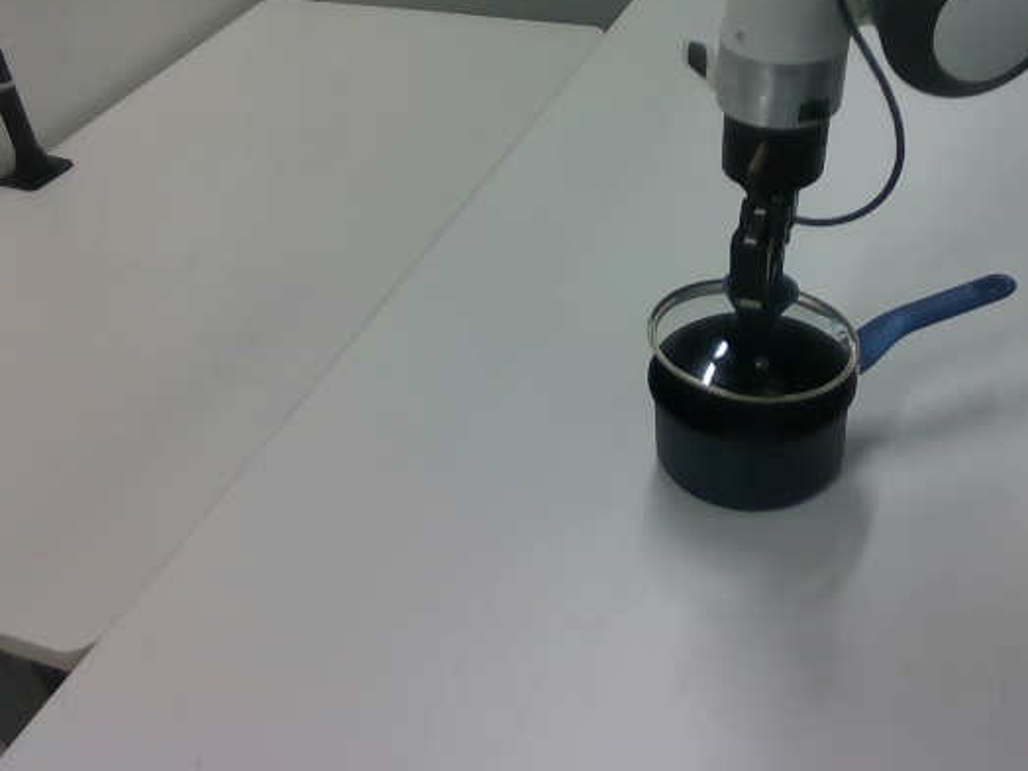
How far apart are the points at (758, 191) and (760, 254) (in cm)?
4.5
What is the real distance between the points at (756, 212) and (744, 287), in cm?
5.6
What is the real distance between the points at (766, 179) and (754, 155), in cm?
1.9
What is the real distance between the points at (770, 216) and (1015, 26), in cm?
22.6
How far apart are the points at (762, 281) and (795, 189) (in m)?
0.069
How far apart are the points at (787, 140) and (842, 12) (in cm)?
9.1
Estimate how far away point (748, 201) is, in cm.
84.8
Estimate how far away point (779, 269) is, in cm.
95.0
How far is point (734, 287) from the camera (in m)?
0.864
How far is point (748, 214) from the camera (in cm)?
84.9
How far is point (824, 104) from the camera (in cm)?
79.9
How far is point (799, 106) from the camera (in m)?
0.791
